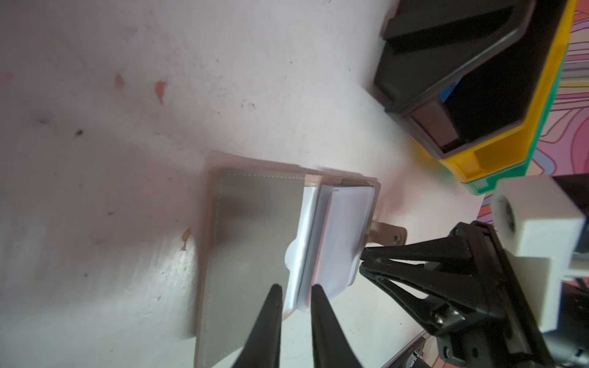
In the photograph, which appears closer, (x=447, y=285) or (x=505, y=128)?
(x=447, y=285)

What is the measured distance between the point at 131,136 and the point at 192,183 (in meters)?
0.028

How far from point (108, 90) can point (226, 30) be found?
5.0cm

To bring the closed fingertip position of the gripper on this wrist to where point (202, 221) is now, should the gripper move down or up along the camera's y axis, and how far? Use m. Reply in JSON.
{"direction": "up", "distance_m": 0.032}

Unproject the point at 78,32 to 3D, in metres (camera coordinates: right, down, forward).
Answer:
(-0.069, -0.044, 0.065)

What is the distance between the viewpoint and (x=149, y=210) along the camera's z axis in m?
0.089

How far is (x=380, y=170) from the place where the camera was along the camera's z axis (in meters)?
0.196

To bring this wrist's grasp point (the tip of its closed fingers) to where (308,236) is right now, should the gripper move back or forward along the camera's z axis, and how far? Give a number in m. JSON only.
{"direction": "forward", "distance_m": 0.053}

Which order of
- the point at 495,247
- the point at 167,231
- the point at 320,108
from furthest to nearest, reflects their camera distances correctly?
the point at 495,247, the point at 320,108, the point at 167,231

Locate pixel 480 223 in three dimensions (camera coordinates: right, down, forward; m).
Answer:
(0.159, 0.035, 0.178)

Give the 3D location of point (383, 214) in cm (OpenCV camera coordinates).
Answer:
(9.5, 3.4, 22.5)

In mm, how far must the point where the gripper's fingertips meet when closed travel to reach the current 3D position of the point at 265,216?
46

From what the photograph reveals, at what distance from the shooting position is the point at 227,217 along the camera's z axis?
0.359 ft

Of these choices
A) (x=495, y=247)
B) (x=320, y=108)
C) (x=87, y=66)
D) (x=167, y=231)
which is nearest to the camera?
(x=87, y=66)

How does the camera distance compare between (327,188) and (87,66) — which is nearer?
(87,66)

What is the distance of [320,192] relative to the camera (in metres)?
0.144

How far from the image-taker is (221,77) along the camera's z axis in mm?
92

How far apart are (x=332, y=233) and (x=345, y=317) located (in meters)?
0.136

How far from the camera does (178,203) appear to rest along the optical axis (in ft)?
0.314

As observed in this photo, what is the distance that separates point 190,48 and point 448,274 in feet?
0.663

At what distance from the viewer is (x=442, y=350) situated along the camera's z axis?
0.549ft

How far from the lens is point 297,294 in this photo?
6.15 inches

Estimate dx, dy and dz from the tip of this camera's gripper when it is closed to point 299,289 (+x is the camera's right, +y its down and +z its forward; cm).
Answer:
(0.3, 2.6, 6.2)

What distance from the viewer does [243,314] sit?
12.8cm

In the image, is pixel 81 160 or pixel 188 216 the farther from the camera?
pixel 188 216

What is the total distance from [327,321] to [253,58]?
10.8 centimetres

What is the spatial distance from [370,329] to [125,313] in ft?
0.998
